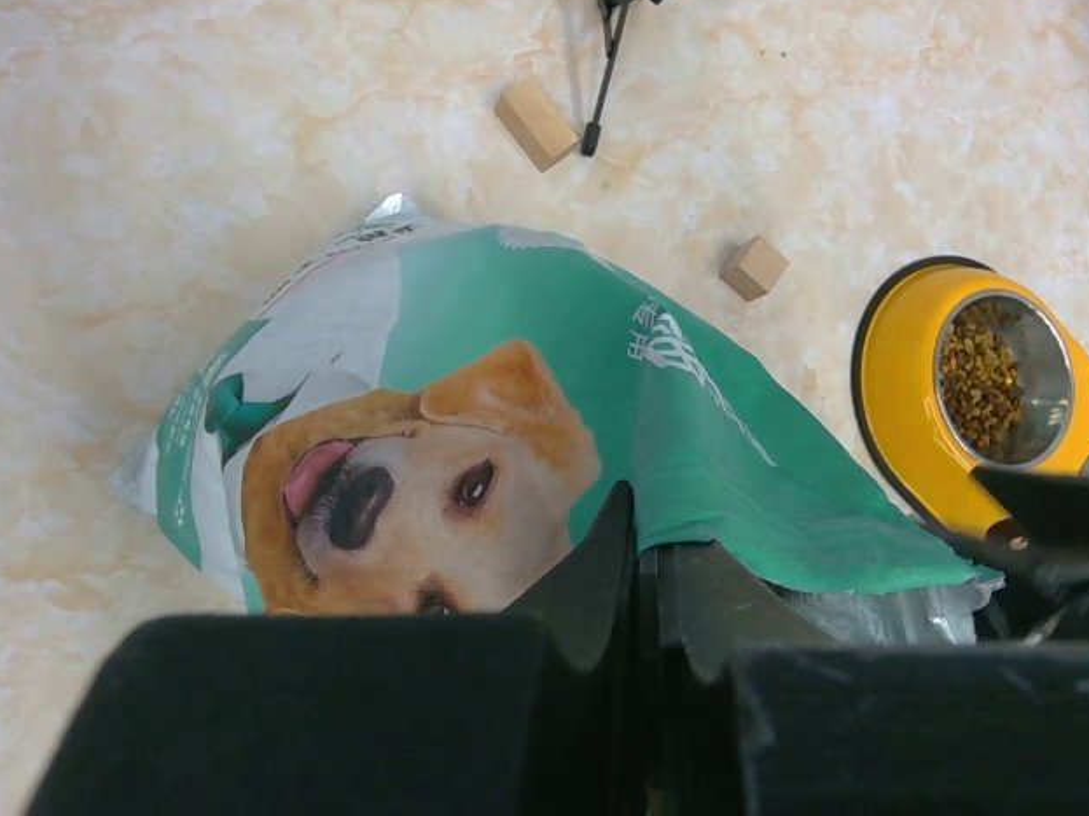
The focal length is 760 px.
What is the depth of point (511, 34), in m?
0.503
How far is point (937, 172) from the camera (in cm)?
63.0
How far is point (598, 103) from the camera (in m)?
0.502
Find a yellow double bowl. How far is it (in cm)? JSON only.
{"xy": [1079, 432], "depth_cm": 59.5}
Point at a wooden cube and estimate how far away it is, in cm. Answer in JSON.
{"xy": [528, 116], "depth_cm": 47.7}
